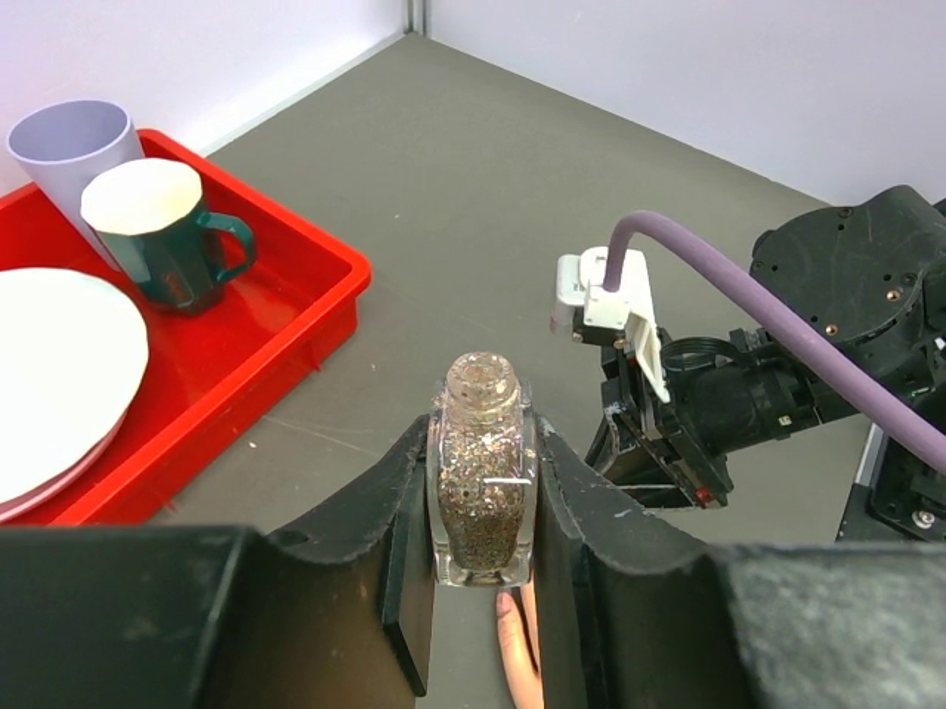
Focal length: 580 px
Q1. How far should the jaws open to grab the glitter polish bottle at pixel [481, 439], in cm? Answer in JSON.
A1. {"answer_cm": 2.0}

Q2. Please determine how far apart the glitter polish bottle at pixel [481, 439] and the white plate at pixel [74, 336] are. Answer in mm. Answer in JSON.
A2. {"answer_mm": 469}

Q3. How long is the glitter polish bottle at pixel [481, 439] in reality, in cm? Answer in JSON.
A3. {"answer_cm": 4.6}

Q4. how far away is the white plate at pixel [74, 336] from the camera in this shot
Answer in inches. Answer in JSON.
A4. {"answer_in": 17.6}

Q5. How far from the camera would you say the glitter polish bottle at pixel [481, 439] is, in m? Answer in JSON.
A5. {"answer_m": 0.105}

